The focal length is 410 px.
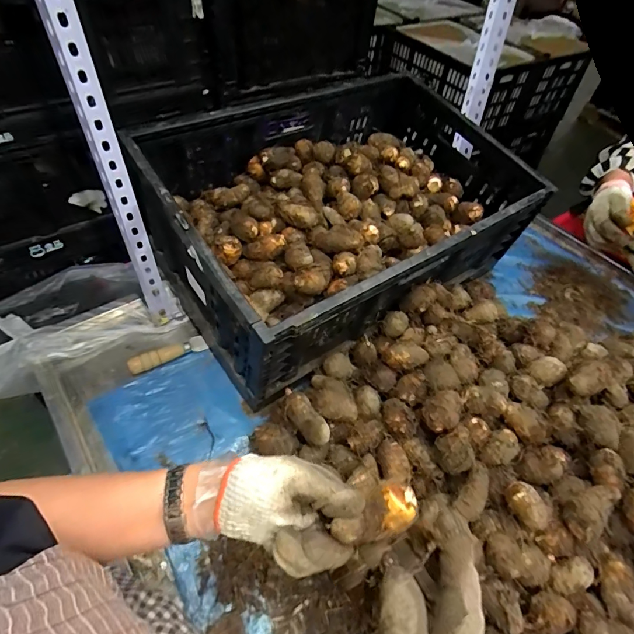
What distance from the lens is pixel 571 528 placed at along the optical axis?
457 mm

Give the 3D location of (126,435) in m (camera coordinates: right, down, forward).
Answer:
(-0.275, 0.172, 0.588)

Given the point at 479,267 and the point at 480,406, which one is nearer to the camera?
the point at 480,406

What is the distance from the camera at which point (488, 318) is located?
2.232 feet

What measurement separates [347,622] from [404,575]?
252 mm

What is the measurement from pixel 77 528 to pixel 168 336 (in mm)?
425

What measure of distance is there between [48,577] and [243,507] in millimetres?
132

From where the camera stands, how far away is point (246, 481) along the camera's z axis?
32.6cm

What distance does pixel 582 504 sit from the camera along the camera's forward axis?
1.498 feet

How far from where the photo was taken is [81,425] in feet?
1.942

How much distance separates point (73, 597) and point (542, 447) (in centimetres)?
54.0

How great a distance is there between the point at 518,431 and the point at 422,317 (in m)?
0.218

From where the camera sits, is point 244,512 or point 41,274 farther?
point 41,274

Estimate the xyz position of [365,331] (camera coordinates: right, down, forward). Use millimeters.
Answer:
(82, 24, 680)

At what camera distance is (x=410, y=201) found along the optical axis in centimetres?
74.2

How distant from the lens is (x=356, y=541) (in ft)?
1.008

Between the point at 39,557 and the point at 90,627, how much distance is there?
0.168ft

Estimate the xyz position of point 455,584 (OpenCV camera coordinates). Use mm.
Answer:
(95, 185, 280)

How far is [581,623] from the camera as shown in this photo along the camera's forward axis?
0.420m

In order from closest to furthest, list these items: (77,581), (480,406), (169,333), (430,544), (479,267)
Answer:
(77,581) → (430,544) → (480,406) → (169,333) → (479,267)

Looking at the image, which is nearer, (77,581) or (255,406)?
(77,581)

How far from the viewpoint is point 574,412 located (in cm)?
53.3

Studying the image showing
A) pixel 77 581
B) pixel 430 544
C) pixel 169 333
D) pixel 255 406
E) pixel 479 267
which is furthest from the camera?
pixel 479 267
